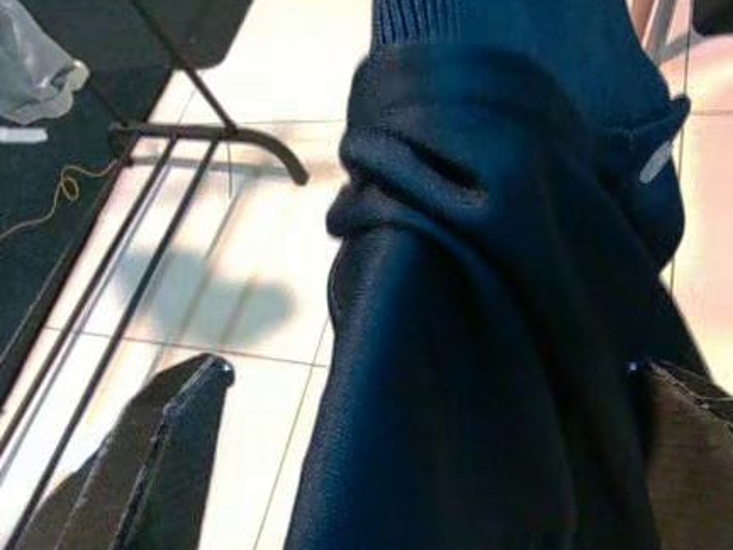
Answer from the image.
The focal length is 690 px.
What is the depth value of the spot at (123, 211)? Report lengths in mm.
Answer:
approximately 1338 millimeters
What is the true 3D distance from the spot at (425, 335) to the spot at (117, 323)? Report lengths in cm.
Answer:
approximately 119.0 centimeters
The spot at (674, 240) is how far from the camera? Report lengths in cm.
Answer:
approximately 20.6 centimeters
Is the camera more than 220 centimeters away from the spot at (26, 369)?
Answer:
no
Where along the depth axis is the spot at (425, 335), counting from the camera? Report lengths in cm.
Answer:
approximately 9.8 centimeters
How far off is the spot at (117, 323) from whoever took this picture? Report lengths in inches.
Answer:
approximately 47.3 inches
